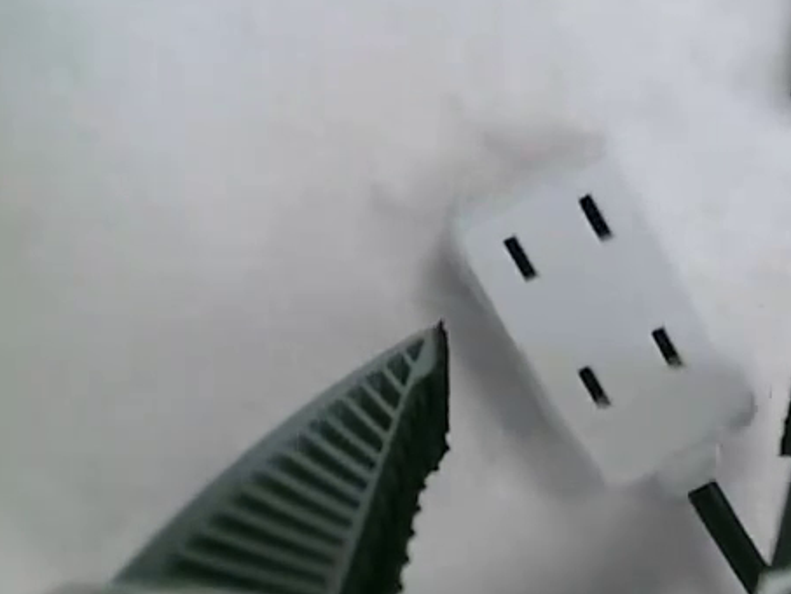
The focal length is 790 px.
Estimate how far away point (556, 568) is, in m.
0.140
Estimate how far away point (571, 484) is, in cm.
13.6
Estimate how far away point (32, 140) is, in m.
0.125
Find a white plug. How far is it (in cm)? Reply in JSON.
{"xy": [564, 259], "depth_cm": 11.4}
